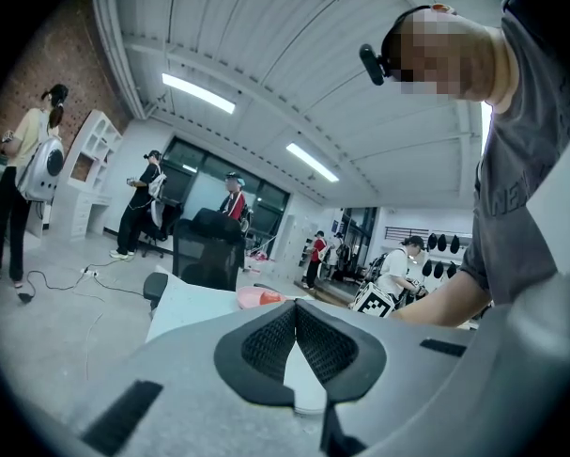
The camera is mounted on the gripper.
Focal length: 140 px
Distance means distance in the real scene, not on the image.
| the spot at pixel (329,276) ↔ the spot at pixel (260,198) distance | 10.7 feet |
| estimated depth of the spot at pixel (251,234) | 13.2 feet |
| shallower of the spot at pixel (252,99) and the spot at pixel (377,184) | the spot at pixel (252,99) |
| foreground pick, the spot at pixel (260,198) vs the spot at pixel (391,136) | the spot at pixel (391,136) |
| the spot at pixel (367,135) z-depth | 5.8 feet |
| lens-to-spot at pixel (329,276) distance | 14.3 feet |
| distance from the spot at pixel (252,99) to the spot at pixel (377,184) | 10.0 feet |
